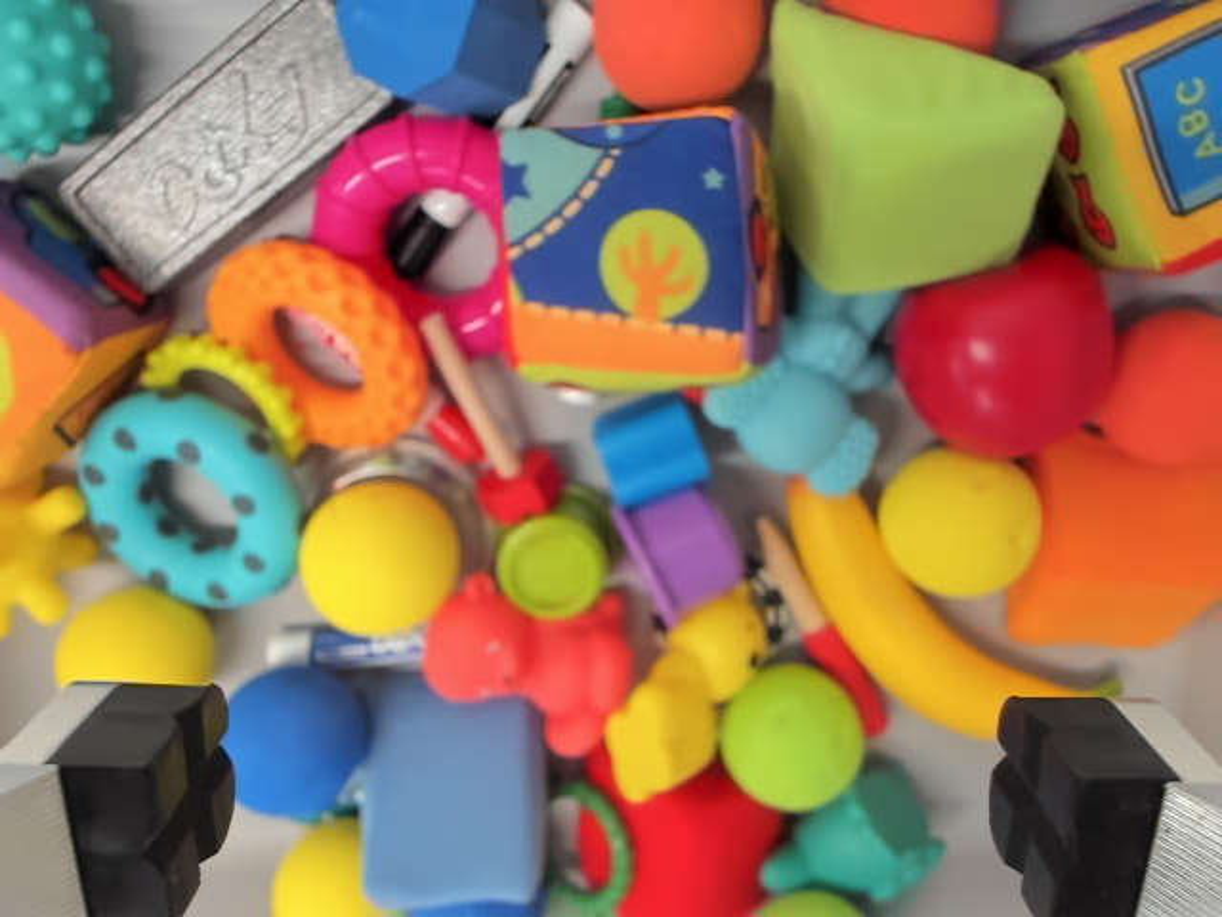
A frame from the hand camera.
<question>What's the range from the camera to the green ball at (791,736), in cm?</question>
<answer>Close to 40.6 centimetres.</answer>
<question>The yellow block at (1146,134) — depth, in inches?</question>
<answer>It's 12.4 inches away.</answer>
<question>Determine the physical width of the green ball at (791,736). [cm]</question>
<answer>I'd say 6.0 centimetres.</answer>
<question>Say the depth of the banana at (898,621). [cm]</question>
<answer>I'd estimate 41.0 centimetres.</answer>
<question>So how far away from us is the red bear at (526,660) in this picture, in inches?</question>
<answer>Around 15.9 inches.</answer>
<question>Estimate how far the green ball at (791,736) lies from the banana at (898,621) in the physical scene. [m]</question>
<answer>About 0.066 metres.</answer>
